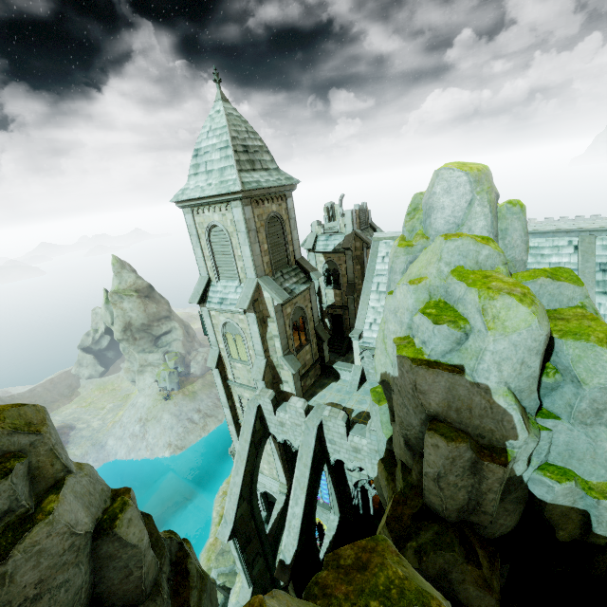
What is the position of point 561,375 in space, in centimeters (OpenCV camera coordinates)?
(709, 196, 833)

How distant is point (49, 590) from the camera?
140 inches

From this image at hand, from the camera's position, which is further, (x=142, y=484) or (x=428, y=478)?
(x=142, y=484)

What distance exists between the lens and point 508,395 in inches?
309

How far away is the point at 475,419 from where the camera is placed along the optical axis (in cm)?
821

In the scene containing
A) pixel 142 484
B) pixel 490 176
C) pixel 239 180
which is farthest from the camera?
pixel 142 484

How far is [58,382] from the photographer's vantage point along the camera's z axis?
7569 centimetres

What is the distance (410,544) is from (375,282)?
1574 cm

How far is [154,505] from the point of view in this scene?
50.4m

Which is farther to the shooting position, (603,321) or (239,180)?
(239,180)

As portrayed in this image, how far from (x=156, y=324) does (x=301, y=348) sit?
59.4m

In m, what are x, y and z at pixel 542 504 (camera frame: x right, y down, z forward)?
(7.02, 5.88, 8.90)

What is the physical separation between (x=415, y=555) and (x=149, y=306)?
7142cm

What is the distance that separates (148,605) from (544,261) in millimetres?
21901

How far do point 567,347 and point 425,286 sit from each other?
3.90 m

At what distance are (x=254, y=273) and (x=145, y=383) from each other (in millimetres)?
59764

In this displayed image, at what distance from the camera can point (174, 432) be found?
190ft

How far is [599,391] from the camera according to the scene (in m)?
7.68

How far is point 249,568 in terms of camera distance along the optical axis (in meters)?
19.2

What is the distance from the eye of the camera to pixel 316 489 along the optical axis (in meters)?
16.6

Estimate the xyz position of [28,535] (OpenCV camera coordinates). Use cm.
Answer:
(-303, 256, 335)

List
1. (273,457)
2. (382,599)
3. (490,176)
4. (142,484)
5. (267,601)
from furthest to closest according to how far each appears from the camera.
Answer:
(142,484)
(273,457)
(490,176)
(382,599)
(267,601)

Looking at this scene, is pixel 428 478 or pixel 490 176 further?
pixel 490 176
